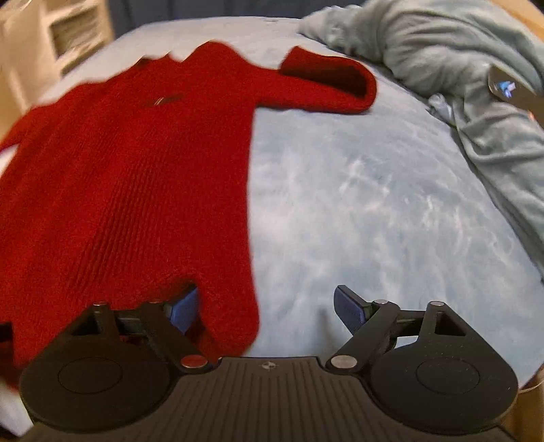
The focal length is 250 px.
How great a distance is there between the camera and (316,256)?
8.31 inches

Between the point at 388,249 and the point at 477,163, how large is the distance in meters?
0.27

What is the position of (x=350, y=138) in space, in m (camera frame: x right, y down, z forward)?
(0.104, -0.123, 0.317)

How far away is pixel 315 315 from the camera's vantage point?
0.18m

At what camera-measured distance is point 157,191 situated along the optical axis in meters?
0.22

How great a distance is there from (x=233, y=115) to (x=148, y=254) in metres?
0.21

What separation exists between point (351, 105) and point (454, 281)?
300mm

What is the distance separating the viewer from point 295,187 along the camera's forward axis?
0.26 metres

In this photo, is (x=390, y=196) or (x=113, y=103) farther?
(x=113, y=103)

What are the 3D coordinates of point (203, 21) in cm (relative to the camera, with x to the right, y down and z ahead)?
(-30.7, -92.9, 81.7)

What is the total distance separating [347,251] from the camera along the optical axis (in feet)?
0.71

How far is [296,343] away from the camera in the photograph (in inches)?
6.67

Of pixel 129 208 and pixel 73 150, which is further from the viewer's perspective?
pixel 73 150

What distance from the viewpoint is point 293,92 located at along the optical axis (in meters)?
0.36

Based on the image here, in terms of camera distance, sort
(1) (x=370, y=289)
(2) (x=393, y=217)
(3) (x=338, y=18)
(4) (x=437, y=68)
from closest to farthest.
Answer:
(1) (x=370, y=289), (2) (x=393, y=217), (4) (x=437, y=68), (3) (x=338, y=18)

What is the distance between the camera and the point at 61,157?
0.24 m

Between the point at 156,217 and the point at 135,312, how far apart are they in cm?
14.1

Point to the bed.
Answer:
[374, 203]
